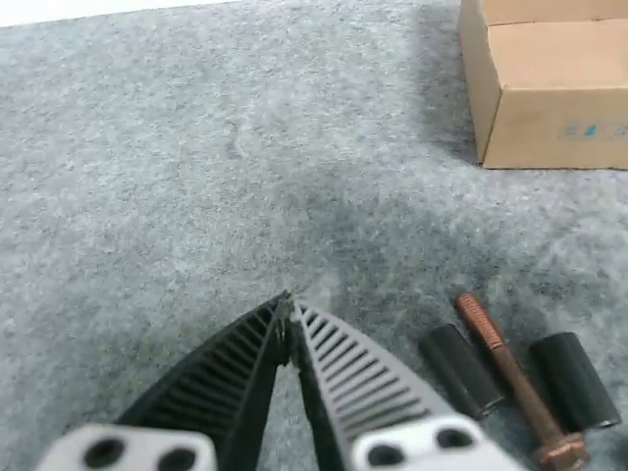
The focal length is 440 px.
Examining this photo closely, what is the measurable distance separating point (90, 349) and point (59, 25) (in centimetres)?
36.2

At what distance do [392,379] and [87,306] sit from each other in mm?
183

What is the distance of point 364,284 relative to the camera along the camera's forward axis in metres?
0.21

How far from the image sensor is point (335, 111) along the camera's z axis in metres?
0.29

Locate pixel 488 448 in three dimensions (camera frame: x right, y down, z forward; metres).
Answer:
(0.028, 0.035, 0.073)

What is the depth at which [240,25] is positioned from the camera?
0.37 meters

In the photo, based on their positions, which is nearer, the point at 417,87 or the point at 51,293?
the point at 51,293

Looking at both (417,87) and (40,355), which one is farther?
(417,87)

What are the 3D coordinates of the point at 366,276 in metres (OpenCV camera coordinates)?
(0.025, 0.019, 0.211)

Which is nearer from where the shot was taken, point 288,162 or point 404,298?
point 404,298

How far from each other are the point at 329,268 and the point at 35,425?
5.70 inches

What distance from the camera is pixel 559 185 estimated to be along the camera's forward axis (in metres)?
0.23

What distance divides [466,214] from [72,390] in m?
0.20

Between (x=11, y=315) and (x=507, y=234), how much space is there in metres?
0.25

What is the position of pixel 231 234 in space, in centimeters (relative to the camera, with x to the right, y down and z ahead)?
(-4.5, -0.1, 23.7)

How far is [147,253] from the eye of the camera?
0.778 ft

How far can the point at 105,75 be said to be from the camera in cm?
35.5

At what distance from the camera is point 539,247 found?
208 millimetres

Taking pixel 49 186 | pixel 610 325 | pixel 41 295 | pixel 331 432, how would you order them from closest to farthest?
pixel 331 432 < pixel 610 325 < pixel 41 295 < pixel 49 186

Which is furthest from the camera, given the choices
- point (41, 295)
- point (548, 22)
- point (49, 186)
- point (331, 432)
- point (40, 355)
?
point (548, 22)

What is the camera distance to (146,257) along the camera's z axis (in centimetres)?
23.6

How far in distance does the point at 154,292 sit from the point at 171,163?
94mm

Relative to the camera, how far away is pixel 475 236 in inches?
8.50
